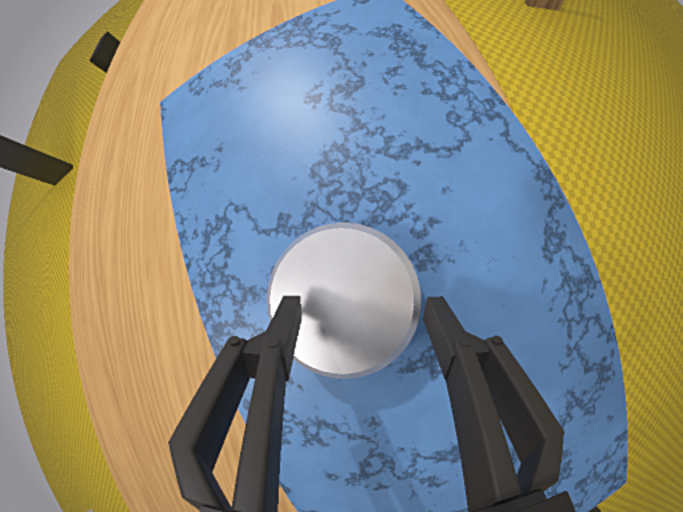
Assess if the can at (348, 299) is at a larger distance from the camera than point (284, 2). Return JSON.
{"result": false}
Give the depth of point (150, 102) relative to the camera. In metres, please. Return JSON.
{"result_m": 0.253}
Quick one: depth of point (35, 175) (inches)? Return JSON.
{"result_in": 42.5}
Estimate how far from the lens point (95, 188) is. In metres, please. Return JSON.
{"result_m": 0.257}
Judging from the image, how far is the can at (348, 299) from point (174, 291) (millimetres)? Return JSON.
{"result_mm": 161}
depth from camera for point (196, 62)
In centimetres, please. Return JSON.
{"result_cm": 24.4}
